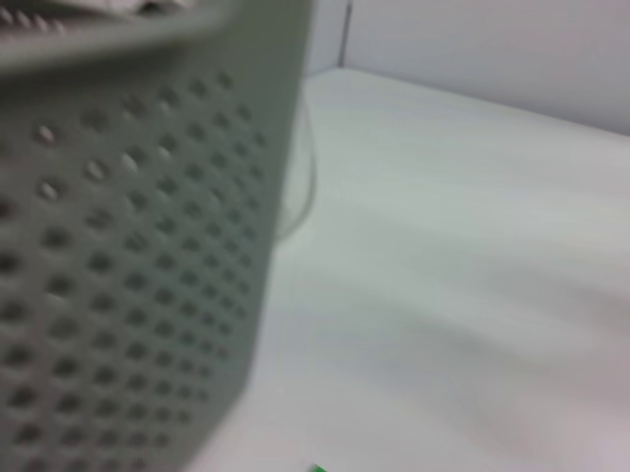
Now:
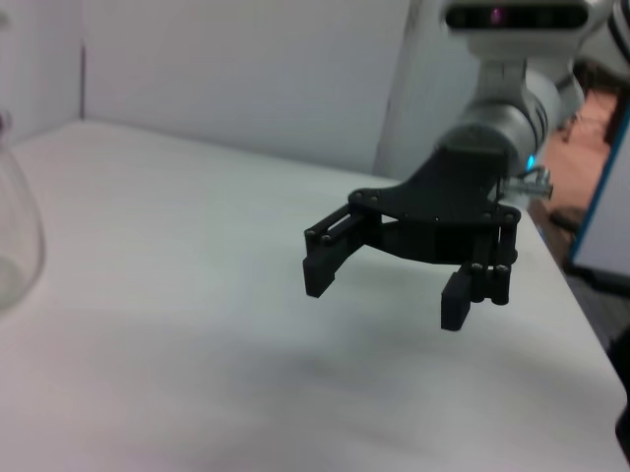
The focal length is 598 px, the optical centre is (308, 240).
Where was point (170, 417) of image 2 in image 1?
[451, 398]
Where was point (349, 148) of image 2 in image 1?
out of view
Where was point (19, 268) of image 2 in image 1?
[287, 204]
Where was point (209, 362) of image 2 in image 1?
[491, 340]
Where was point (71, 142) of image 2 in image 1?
[331, 88]
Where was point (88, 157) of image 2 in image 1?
[347, 104]
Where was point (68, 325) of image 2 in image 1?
[333, 271]
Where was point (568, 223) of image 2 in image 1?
out of view
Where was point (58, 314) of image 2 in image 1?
[322, 257]
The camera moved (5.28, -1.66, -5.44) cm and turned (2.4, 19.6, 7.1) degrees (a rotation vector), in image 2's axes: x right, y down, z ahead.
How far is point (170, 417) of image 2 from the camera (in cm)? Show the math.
Match in image 1: (451, 398)
Lens distortion: small
Without the rotation = (451, 398) rotated by (-2.4, -19.6, -7.1) degrees = (264, 414)
Shift in x = 264 − 170 = 94 px
Pixels from centre = 264 − 308 = -44 px
Depth = (focal length × move right − pixels from centre × move ahead) / shift = (598 × 5.28 − (-44) × (-5.44)) / 94 = (3157.44 − 239.36) / 94 = 2918.08 / 94 = 31.0 cm
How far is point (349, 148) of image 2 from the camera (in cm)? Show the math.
Match in image 1: out of view, so can't triangulate
Depth ≈ 79.9 cm
